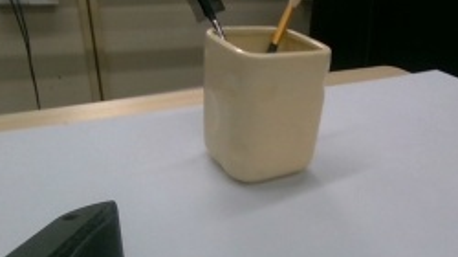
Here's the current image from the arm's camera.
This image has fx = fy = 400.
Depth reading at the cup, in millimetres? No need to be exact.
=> 287 millimetres
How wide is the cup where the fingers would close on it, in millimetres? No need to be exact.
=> 96 millimetres
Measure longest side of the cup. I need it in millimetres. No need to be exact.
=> 136 millimetres
